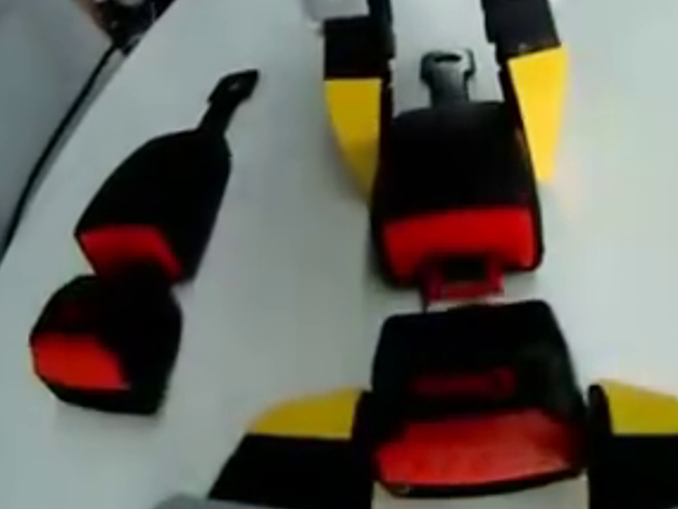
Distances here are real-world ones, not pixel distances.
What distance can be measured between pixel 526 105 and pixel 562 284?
2.46 inches

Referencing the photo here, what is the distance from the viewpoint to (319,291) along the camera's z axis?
0.564ft

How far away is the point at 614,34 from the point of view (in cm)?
23.5

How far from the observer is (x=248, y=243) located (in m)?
0.196

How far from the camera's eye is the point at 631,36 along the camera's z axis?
22.9 centimetres

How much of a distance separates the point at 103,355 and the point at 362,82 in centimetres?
12.4

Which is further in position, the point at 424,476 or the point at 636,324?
the point at 636,324

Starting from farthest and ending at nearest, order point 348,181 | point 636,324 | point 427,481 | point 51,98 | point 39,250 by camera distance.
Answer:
point 51,98 → point 39,250 → point 348,181 → point 636,324 → point 427,481

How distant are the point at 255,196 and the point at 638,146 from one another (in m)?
0.163

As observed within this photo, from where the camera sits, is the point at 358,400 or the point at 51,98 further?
the point at 51,98

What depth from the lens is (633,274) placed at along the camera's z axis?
140 mm

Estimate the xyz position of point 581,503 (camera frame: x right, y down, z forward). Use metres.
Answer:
(0.055, 0.065, 0.104)

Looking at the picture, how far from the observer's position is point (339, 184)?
8.09 inches

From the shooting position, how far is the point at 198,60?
1.085 ft

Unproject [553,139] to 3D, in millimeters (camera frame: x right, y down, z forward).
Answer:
(75, -40, 161)

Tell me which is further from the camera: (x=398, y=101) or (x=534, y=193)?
(x=398, y=101)

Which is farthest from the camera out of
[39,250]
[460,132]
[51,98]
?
[51,98]

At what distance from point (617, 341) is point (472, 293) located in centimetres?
4.6

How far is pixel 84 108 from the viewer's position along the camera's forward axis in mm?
339

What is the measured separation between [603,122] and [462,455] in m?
0.160

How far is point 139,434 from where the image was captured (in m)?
0.152

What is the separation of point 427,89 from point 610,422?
7.29 inches

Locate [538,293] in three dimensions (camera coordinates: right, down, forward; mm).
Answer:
(61, 13, 147)
